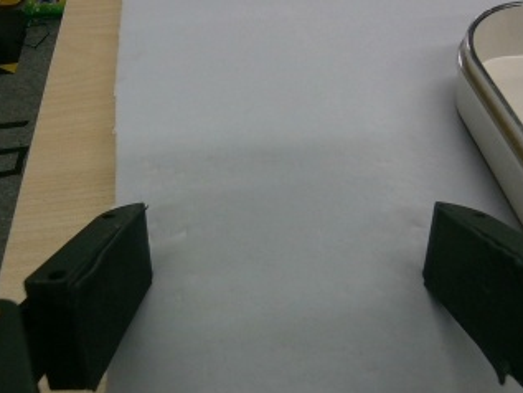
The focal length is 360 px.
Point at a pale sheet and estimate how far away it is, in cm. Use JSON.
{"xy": [282, 149], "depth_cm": 12.8}
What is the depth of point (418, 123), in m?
0.13
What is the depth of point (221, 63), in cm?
15.4
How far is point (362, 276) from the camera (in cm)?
10.3
